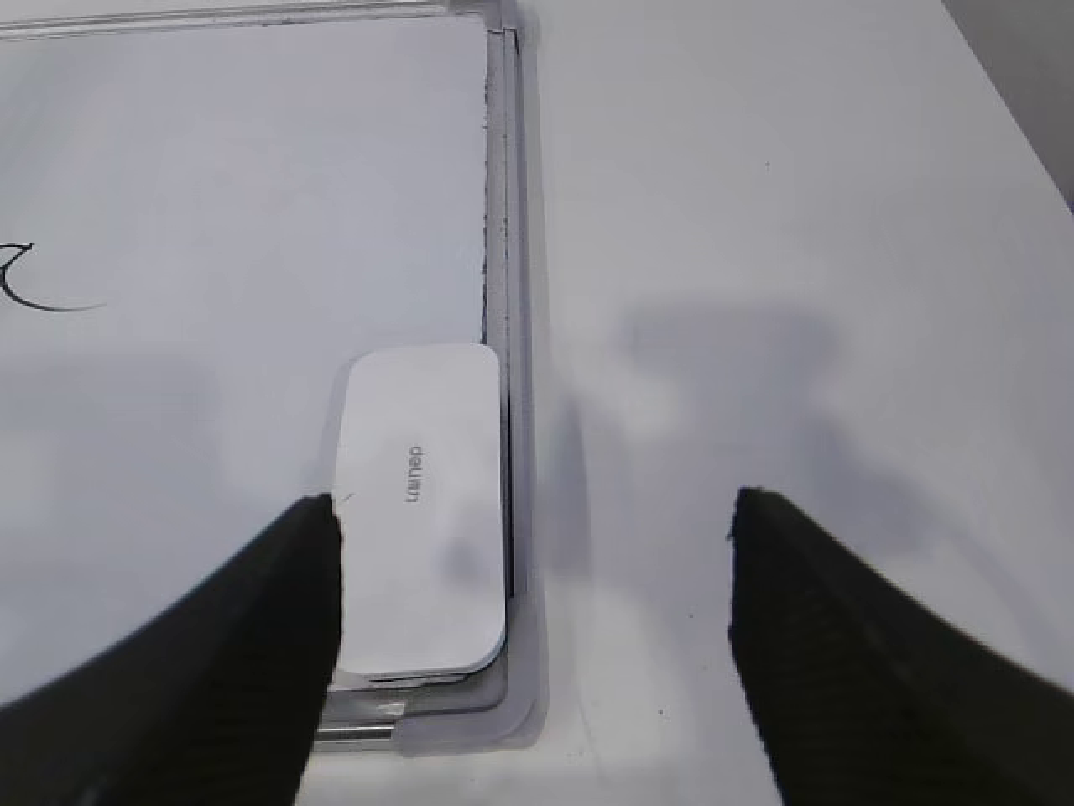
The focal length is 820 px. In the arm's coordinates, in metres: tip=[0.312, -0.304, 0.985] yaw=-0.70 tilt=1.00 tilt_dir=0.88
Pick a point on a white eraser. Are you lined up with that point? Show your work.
White eraser: at (420, 486)
Where the gripper would land, going straight down: (536, 751)
Gap right in the image ≈ -0.041 m
Gap up in the image ≈ 0.082 m
Image right, in the arm's axes = (cos(yaw), sin(yaw)) = (cos(-0.70), sin(-0.70)) = (0.765, -0.644)
Image up, in the arm's axes = (-sin(yaw), cos(yaw)) = (0.644, 0.765)
Move = gap right * image right + gap up * image up = -0.041 * (0.765, -0.644) + 0.082 * (0.644, 0.765) = (0.021, 0.089) m
Goal = tip + move = (0.312, -0.304) + (0.021, 0.089) = (0.333, -0.215) m
Distance to move = sqrt(0.021^2 + 0.089^2) = 0.091 m
Lined up (within 0.02 m)? 0.091 >= 0.02, so no
